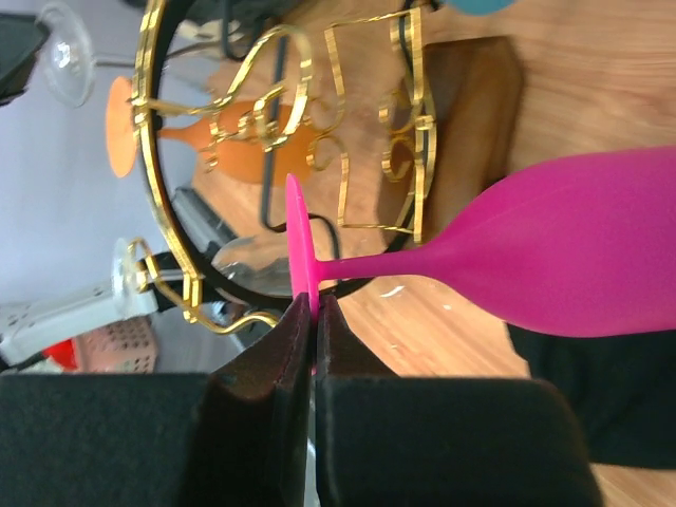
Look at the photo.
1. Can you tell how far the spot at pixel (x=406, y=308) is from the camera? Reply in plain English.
The depth is 456 millimeters.
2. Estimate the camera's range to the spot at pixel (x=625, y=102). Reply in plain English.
Looks like 303 millimeters.
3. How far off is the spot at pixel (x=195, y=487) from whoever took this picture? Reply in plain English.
Close to 31 millimeters.
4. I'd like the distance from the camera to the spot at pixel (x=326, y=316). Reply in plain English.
The depth is 117 millimeters.
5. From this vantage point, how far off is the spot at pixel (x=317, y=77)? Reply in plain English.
I'd say 560 millimeters.
